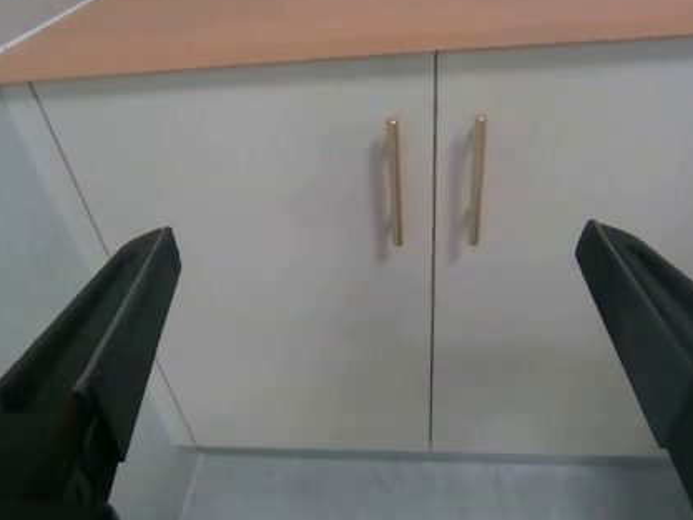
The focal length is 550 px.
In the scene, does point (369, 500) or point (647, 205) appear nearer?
point (647, 205)

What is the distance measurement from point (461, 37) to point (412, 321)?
36.3 centimetres

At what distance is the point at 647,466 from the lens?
3.120 feet

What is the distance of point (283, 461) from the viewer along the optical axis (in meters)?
1.014

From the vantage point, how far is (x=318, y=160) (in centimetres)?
56.6

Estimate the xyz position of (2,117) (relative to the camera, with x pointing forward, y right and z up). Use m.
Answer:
(0.545, -0.358, 0.149)

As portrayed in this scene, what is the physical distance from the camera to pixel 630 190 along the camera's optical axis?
565 millimetres

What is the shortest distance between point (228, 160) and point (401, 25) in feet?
0.728

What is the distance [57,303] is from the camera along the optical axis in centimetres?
62.4

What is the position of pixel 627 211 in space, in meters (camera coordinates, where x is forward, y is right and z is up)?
(0.580, 0.306, 0.052)

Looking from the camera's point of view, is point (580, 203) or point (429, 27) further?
point (580, 203)

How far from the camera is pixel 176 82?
1.704 ft

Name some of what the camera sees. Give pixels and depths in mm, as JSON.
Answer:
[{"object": "cabinet doors", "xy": [434, 245], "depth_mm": 625}]

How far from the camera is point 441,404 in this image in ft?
2.669

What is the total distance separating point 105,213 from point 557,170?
1.675ft

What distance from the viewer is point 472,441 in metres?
0.871

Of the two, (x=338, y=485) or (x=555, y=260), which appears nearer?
(x=555, y=260)

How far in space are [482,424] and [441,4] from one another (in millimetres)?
615
